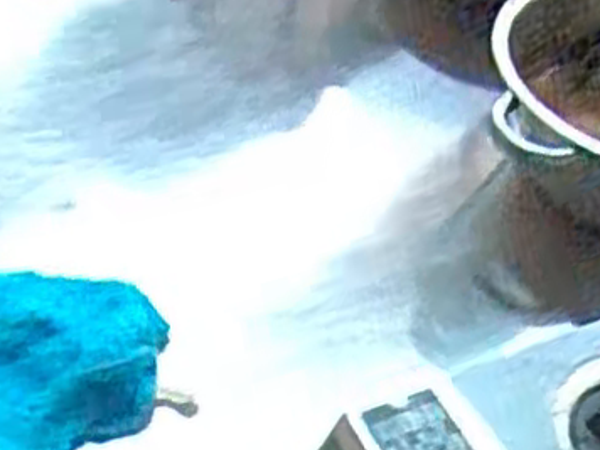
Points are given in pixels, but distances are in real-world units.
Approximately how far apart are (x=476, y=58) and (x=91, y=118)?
34.9cm

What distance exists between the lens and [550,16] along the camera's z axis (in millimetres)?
839

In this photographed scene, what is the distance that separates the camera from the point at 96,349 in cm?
66.2

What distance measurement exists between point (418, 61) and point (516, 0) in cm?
18.9

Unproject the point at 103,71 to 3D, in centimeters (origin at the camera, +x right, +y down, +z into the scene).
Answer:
(-15.0, -11.7, 88.7)

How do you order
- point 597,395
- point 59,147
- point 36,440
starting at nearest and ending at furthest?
point 597,395, point 36,440, point 59,147

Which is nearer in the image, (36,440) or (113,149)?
(36,440)

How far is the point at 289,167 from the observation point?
35.08 inches

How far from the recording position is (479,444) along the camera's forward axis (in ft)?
1.687

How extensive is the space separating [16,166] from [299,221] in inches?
8.97

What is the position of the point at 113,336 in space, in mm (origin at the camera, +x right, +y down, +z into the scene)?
(-106, 63, 664)

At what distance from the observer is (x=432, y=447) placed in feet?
1.682

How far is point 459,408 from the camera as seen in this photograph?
0.530m

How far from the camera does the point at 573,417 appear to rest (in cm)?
52.9

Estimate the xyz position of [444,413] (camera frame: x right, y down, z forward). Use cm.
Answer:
(6.5, 8.5, 52.3)

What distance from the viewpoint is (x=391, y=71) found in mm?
992

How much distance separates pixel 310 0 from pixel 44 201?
0.474 m

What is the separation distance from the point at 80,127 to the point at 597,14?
0.385m

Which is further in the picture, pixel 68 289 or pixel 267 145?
pixel 267 145

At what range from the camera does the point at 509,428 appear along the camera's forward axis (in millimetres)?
520

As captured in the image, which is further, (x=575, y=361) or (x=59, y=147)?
(x=59, y=147)

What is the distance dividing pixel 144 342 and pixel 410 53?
452 millimetres

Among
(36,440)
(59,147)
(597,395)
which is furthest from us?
(59,147)
